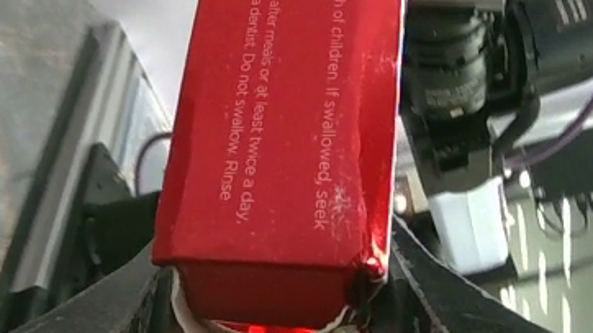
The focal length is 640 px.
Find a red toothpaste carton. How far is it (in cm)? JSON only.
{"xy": [292, 25], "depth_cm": 11.7}
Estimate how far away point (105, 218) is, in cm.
48.8
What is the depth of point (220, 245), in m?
0.102
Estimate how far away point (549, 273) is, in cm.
461.8
